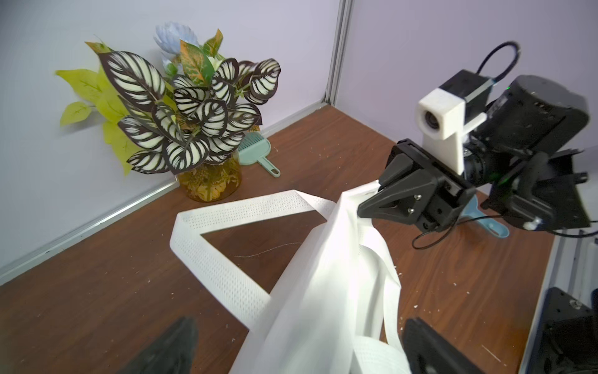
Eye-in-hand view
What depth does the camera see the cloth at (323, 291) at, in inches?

Roughly 6.0 inches from the viewpoint.

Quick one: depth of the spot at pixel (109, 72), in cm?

Depth: 22.7 centimetres.

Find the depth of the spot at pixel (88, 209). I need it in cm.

It's 43.1 centimetres away.

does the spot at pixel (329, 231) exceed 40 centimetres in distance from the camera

No

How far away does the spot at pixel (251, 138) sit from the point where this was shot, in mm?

About 598 millimetres from the camera.

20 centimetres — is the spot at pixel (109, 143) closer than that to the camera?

No

